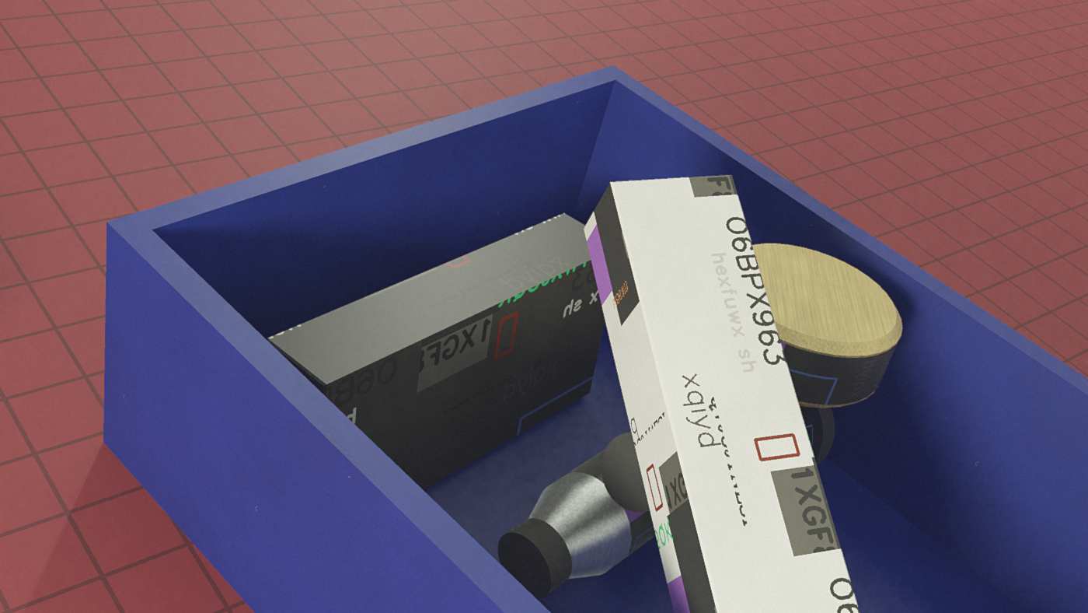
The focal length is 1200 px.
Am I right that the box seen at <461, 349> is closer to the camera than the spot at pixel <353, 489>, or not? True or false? False
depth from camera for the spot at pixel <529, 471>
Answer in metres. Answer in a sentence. From where the picture was taken, the spot at pixel <529, 471> is about 0.565 meters away.
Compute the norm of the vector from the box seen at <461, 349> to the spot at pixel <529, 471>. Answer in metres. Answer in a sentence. The Euclidean distance from the box seen at <461, 349> to the spot at pixel <529, 471> measures 0.091 meters.
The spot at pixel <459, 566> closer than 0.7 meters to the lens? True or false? True
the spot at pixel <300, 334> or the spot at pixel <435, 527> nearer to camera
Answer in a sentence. Of the two, the spot at pixel <300, 334> and the spot at pixel <435, 527>, the one nearest the camera is the spot at pixel <435, 527>.
